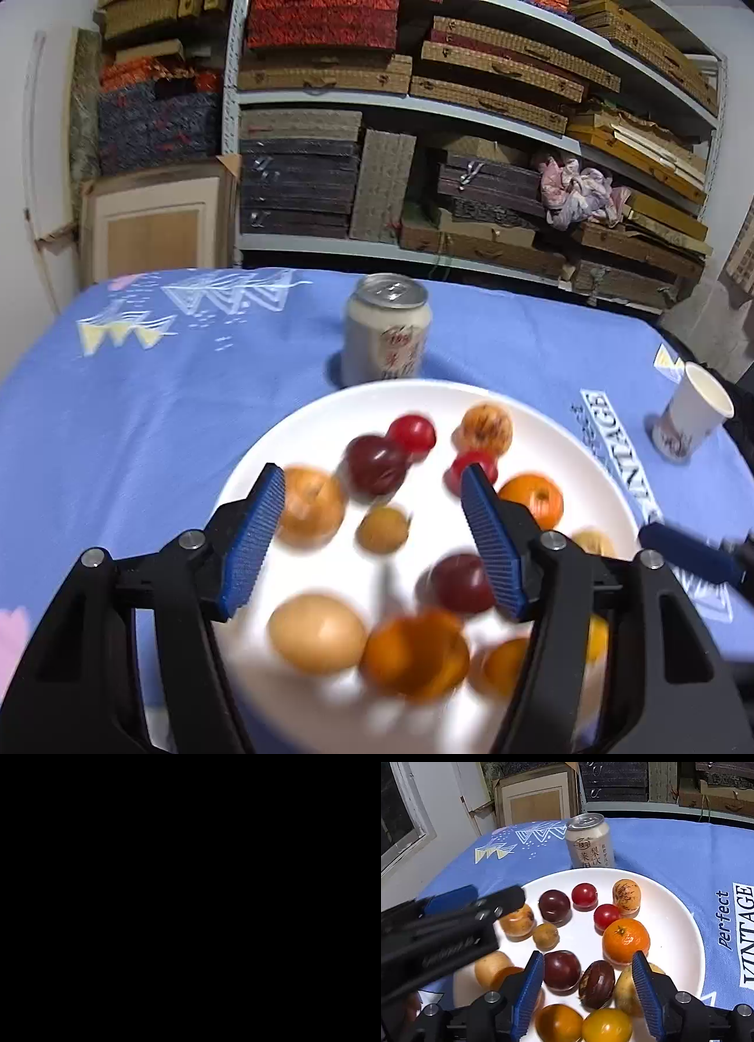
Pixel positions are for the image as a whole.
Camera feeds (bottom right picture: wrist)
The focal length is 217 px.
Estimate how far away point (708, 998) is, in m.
0.165
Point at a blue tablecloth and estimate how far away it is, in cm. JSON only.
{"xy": [710, 858], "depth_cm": 31.0}
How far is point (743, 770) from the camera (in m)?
0.729
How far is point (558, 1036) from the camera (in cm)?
13.8
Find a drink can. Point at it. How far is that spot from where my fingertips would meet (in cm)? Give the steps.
Where the fingertips would meet: at (590, 960), depth ~ 12.9 cm
Drink can: at (589, 842), depth ~ 27.6 cm
Ahead = object depth - fingertip depth = 27.6 - 12.9 = 14.7 cm
Right of the fingertips ~ 0.0 cm
Down from the fingertips ~ -11.3 cm
Straight-line distance = sqrt(ahead**2 + right**2 + down**2) = sqrt(14.7**2 + 0.0**2 + (-11.3)**2) = 18.5 cm
